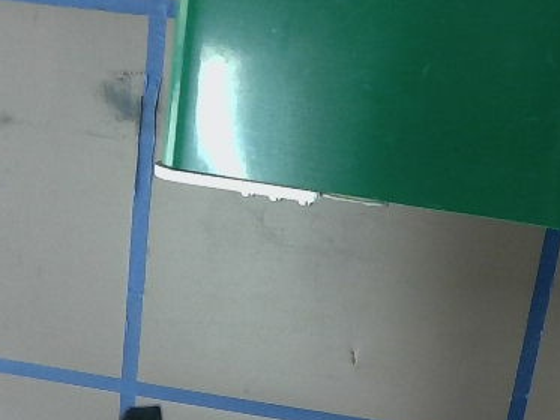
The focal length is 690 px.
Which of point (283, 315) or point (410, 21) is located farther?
point (283, 315)

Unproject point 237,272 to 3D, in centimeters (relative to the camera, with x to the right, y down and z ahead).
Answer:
(-2.5, 3.7, 42.5)

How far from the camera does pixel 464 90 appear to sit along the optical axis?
1.008 ft

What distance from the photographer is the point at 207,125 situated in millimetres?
329

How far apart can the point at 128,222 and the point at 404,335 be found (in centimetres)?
18.0

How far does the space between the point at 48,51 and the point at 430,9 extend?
0.23 m

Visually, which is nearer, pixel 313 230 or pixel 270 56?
pixel 270 56

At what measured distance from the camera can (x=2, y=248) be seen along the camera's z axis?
0.44 m

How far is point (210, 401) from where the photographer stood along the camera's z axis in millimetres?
451

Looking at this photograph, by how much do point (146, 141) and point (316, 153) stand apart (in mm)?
130

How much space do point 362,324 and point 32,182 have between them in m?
0.22

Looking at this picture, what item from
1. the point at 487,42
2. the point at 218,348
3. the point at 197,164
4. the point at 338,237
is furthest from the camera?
the point at 218,348

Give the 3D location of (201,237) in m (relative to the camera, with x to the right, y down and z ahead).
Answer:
(-0.047, 0.016, 0.422)

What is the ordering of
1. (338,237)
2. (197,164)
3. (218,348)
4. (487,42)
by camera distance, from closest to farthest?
(487,42) → (197,164) → (338,237) → (218,348)

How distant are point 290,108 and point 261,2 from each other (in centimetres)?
5.0

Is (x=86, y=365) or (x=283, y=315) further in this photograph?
(x=86, y=365)

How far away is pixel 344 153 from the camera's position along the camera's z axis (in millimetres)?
322

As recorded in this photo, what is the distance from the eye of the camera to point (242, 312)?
43.2cm

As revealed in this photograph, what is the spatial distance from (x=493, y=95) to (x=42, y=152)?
0.27 meters

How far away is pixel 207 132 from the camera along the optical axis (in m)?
0.33

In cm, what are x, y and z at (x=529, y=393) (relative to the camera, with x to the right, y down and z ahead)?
(15.0, 11.1, 41.9)

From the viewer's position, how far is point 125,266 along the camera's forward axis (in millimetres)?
435

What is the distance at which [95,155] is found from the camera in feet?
1.37
